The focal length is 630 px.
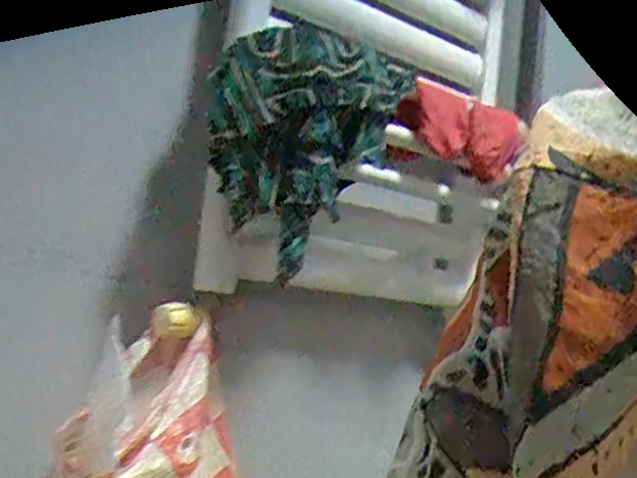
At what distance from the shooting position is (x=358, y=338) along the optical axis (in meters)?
0.89

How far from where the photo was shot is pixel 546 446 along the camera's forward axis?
0.19m

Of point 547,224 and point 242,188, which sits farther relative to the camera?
point 242,188

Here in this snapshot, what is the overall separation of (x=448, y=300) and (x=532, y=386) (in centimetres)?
75.2

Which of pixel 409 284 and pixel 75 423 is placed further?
pixel 409 284

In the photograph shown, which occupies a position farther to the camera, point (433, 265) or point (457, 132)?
point (433, 265)

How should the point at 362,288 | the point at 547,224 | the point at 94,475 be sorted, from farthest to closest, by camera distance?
1. the point at 362,288
2. the point at 94,475
3. the point at 547,224

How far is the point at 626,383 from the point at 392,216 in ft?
2.24

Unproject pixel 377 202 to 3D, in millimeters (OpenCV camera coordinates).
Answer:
(77, -48, 834)

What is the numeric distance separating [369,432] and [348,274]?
26.0 centimetres

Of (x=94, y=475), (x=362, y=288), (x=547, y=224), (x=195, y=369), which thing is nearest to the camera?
(x=547, y=224)

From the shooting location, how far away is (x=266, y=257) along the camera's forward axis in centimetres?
74.6

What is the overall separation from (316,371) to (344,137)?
0.35 m

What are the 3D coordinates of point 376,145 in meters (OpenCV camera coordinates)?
(0.063, -0.102, 0.692)

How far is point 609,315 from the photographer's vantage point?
0.645 ft

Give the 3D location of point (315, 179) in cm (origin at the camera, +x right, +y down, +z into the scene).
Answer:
(-0.3, -5.9, 63.2)

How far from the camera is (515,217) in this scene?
0.23 meters

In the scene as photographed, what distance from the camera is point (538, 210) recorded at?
0.22 metres

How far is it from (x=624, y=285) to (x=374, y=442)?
793mm

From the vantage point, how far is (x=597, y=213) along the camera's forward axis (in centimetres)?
21.6

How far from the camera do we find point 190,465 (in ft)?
1.96

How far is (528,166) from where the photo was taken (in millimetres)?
233
